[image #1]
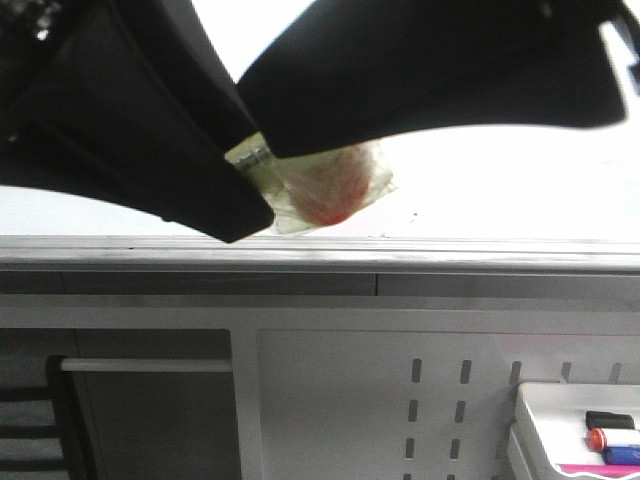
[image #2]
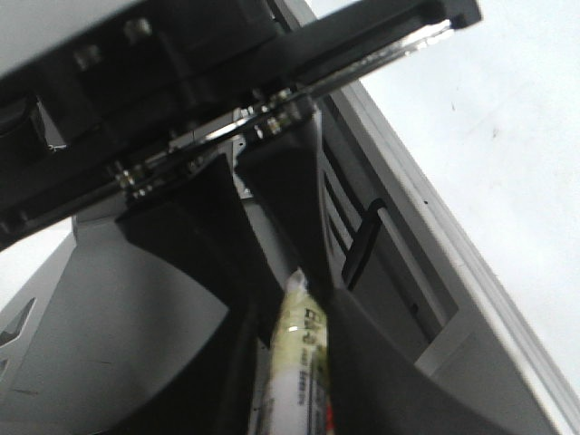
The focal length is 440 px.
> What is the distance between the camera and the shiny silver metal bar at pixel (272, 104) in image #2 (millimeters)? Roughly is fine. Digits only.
112
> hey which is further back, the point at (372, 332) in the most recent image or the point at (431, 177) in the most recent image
point at (431, 177) in the most recent image
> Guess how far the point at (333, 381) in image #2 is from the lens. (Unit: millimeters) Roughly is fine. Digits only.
104
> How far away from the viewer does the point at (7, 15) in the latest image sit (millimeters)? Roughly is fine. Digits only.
96
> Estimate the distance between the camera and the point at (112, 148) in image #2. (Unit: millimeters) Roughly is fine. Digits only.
110
